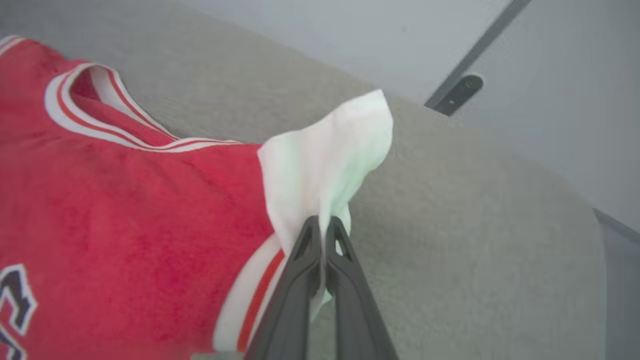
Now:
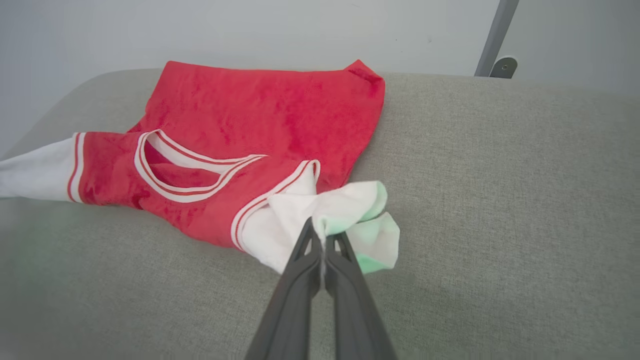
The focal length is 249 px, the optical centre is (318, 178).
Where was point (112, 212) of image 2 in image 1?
out of view
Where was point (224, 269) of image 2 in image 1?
out of view
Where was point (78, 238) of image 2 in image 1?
out of view
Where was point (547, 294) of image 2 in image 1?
out of view
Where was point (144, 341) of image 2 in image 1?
out of view
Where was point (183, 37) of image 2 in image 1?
out of view
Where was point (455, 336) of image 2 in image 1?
out of view
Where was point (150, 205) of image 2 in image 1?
out of view
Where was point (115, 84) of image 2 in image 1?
out of view
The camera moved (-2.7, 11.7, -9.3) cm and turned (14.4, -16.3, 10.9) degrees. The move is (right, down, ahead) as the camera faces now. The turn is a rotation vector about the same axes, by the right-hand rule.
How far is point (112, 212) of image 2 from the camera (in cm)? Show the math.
Same point in image 1: out of view, so can't triangulate
Depth by eye ≈ 28.7 cm
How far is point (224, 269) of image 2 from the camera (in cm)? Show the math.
Same point in image 1: out of view, so can't triangulate
Depth by eye ≈ 22.9 cm
